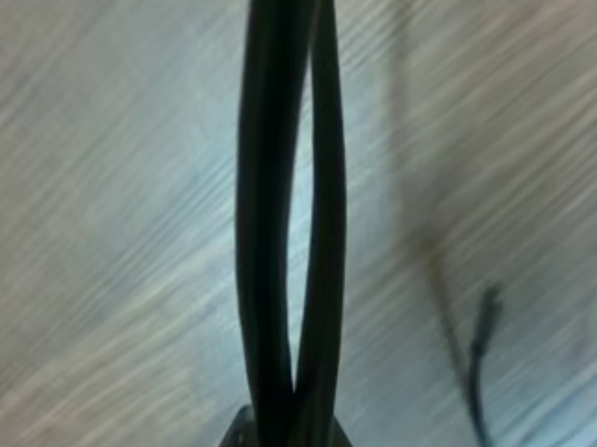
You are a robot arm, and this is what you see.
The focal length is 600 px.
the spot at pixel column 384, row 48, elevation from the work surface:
0.000m
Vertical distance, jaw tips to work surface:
0.187m
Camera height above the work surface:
0.279m
